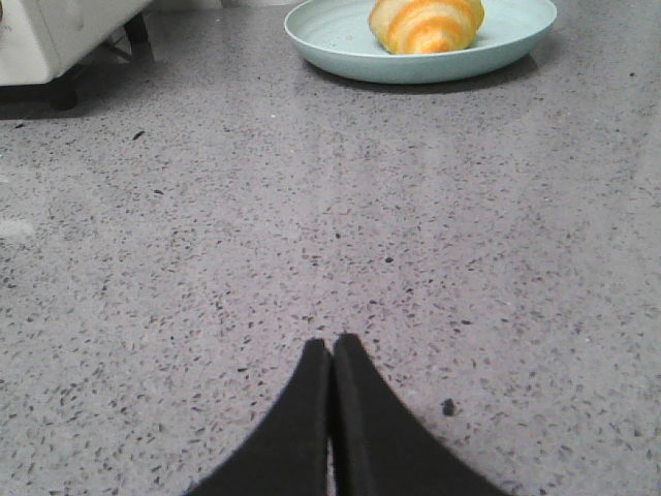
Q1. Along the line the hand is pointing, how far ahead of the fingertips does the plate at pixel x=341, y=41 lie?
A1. 14.1 in

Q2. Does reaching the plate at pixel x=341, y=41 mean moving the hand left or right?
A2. right

